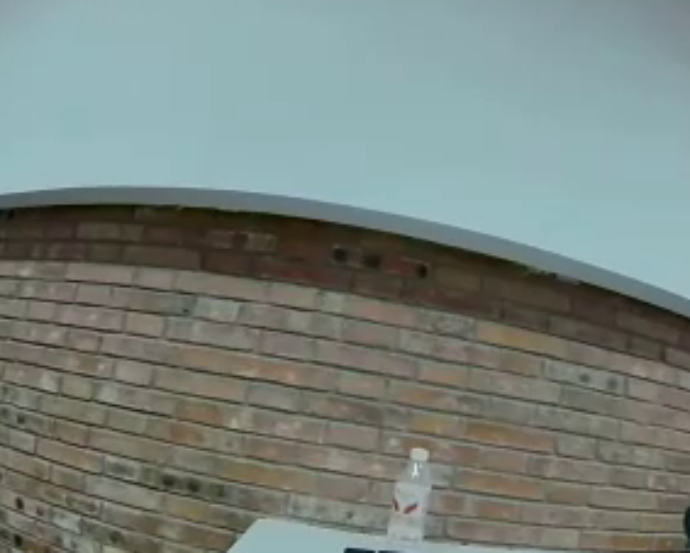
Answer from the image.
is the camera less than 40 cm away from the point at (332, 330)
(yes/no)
No.

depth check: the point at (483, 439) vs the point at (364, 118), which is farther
point at (364, 118)

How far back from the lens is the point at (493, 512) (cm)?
67.1

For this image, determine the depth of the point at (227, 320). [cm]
87.0

